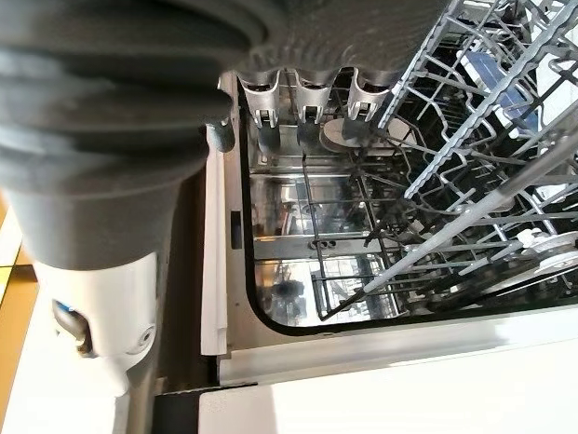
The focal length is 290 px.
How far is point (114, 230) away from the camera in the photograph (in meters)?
0.054

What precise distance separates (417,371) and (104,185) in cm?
17.0

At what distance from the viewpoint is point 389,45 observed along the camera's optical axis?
0.286 ft

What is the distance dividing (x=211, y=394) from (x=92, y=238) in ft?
0.391

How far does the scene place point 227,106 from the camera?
0.065 meters

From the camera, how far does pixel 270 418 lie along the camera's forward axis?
136 millimetres

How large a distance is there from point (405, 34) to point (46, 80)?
0.271 feet

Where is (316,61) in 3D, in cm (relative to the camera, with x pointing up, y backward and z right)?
(4.4, -8.7, 0.8)

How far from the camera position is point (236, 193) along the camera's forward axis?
27.9cm

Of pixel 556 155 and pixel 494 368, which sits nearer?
pixel 556 155

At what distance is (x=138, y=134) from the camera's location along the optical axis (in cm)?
4.9

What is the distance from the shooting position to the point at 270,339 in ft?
0.706

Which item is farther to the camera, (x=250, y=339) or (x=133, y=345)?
(x=250, y=339)

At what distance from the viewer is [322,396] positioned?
0.472ft

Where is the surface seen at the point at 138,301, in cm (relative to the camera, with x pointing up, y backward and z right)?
(-2.0, -6.7, -3.5)

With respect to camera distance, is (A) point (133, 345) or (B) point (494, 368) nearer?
(A) point (133, 345)

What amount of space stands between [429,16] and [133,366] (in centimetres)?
11.9

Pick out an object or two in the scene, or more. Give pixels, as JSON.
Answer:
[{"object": "shiny steel tub", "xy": [287, 264]}]
